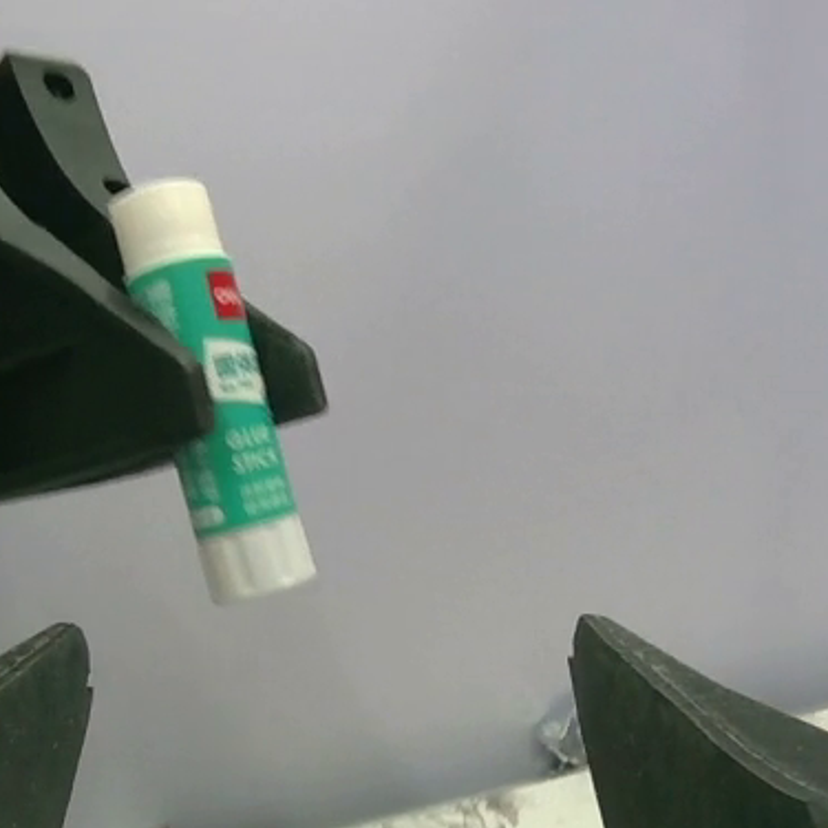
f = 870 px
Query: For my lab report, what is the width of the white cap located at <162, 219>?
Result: about 1.8 cm
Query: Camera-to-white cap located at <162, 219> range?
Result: about 14.9 cm
